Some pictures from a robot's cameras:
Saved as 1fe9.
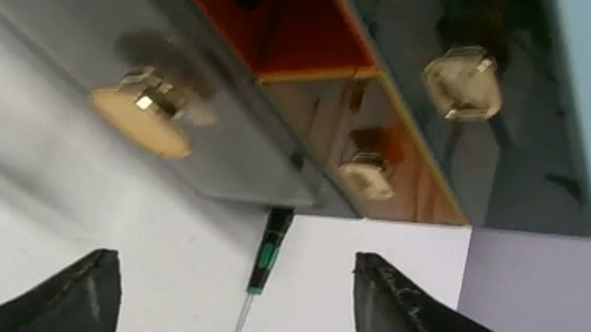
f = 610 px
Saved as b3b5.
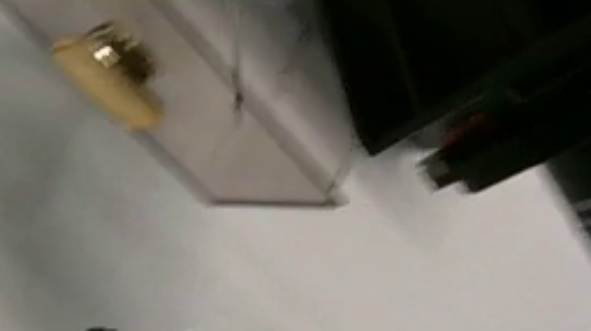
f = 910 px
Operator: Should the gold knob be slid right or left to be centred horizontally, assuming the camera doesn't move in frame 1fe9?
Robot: Left.
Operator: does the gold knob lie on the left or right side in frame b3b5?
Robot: Left.
